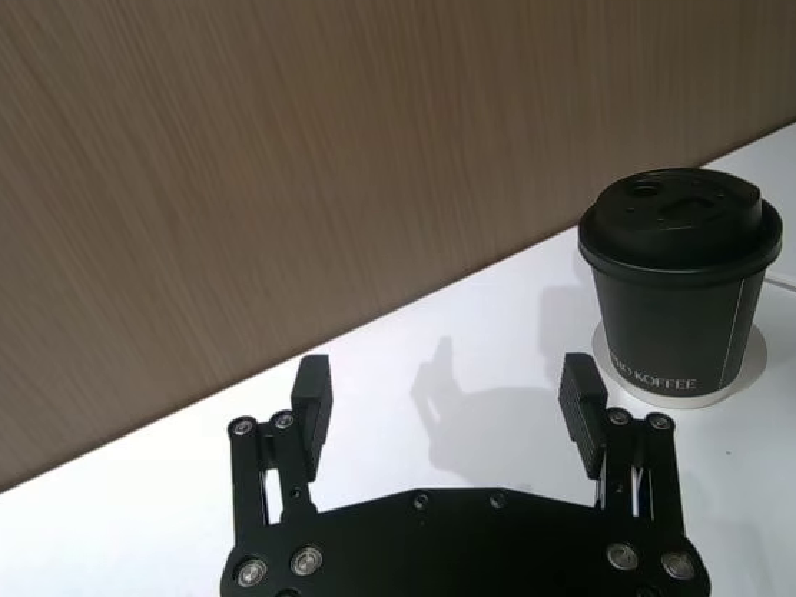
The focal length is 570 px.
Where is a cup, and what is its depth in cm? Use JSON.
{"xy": [679, 285], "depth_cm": 22.1}
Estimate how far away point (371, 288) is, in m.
0.42
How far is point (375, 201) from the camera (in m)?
0.39
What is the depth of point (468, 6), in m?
0.37
